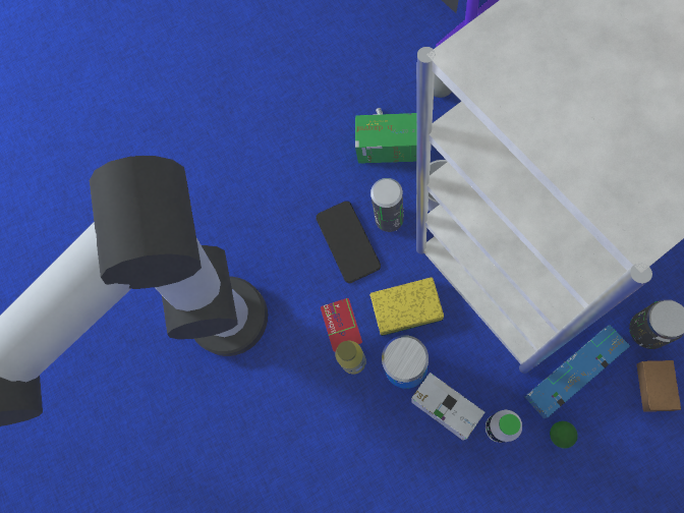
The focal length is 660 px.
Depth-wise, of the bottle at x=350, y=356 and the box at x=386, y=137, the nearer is the bottle.
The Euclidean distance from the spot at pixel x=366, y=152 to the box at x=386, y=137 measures 0.045 m.
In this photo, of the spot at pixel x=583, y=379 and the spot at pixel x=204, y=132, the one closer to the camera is the spot at pixel x=583, y=379.
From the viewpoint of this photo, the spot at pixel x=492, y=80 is 0.605 m away.
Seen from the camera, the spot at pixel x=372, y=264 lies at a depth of 1.196 m.
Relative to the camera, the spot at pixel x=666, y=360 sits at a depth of 1.070 m.
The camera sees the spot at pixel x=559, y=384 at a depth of 1.072 m.
